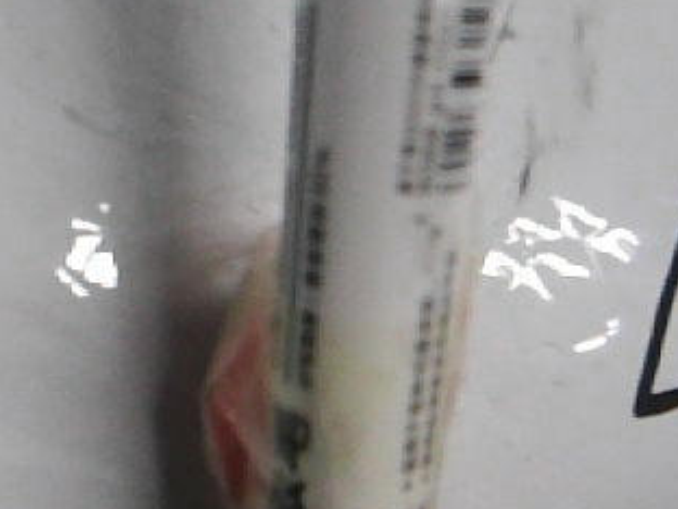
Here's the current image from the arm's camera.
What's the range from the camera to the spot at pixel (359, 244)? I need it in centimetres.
~8.2cm.
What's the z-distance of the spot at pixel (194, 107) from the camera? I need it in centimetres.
~11.3cm.
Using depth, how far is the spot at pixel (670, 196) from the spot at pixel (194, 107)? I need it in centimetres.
~6.7cm.
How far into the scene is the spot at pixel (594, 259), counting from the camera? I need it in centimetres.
~14.0cm.
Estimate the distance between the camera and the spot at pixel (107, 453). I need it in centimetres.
~11.5cm.
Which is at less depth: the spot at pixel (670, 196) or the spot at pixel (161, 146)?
The spot at pixel (161, 146).
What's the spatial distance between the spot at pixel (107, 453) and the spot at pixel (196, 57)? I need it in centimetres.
~4.3cm.
